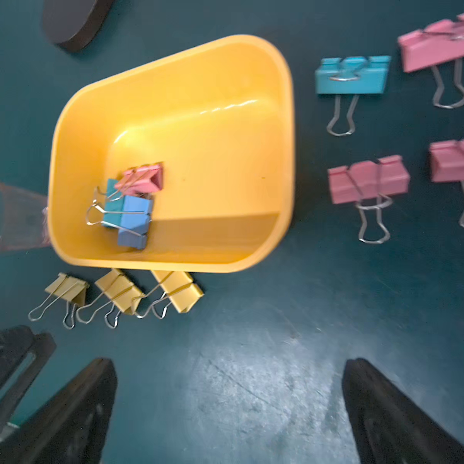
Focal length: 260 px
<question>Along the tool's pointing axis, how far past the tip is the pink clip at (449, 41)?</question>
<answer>approximately 16.2 cm</answer>
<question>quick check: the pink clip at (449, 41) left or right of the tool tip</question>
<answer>right</answer>
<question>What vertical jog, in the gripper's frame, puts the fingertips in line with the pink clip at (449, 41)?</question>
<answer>up by 11.6 cm</answer>
